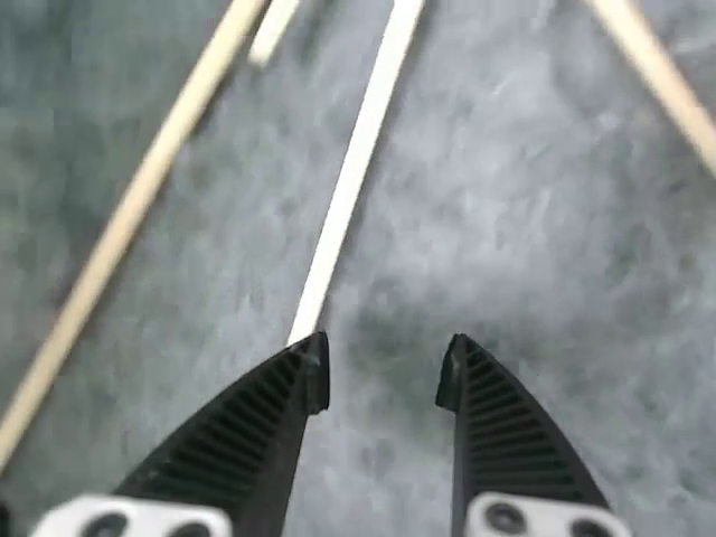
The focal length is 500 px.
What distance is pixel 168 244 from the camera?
13.1 cm

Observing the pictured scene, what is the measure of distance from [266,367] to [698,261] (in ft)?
0.373

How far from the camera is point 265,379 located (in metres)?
0.107

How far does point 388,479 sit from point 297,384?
5.9cm

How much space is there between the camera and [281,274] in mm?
133

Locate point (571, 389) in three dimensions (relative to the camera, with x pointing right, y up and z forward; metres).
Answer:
(0.057, -0.034, 0.142)

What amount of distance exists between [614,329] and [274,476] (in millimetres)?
99

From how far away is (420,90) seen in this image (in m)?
0.122

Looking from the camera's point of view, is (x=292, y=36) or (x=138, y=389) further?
(x=138, y=389)

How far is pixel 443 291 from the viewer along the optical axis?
135mm

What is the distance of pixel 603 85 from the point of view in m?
0.122

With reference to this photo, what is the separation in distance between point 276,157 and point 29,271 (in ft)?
0.236

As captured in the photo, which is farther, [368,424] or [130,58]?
[368,424]

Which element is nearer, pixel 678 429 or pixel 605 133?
pixel 605 133

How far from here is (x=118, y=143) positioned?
4.89 inches

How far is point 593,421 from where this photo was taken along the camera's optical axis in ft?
0.474

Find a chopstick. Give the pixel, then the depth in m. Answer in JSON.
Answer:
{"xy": [352, 169], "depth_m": 0.123}

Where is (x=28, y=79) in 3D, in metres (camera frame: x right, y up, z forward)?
(-0.081, 0.045, 0.120)
